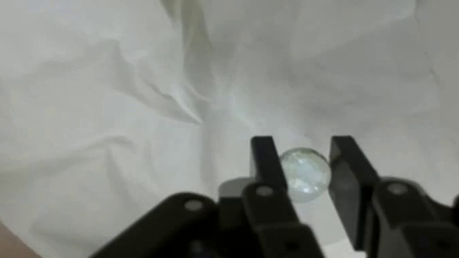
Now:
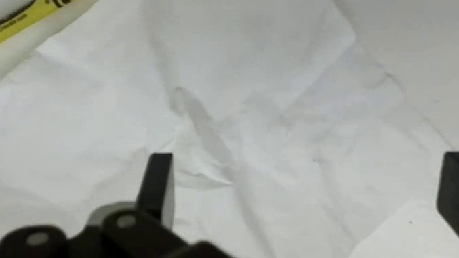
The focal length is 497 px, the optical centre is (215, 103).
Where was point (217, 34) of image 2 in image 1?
out of view
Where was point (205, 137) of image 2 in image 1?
[191, 56]
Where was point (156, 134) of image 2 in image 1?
[136, 30]
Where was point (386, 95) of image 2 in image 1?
[419, 94]
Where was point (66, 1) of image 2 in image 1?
out of view
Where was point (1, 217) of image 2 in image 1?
out of view
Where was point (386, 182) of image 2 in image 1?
hidden
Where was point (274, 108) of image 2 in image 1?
[284, 56]
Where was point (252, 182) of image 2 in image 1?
[225, 131]
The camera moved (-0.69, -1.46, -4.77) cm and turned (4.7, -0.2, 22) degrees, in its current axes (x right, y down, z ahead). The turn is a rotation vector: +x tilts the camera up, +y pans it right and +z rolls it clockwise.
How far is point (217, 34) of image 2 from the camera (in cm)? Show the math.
Same point in image 1: out of view, so can't triangulate
Estimated depth ≈ 23.1 cm
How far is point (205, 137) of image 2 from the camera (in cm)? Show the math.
Same point in image 1: (191, 56)
Lens distortion: small
Corrected for the turn = (191, 56) rotated by (-4.7, 0.2, -22) degrees = (185, 108)
Shift in y = 108 - 137 = -29 px
Pixels from centre = 108 - 103 = 5 px
Depth = (focal length · move down - pixels from centre · move ahead) / shift = (497 · (-1.46) - 5 · (-4.77)) / (-29) = (-725.62 - (-23.85)) / (-29) = -701.77 / (-29) = 24.2 cm
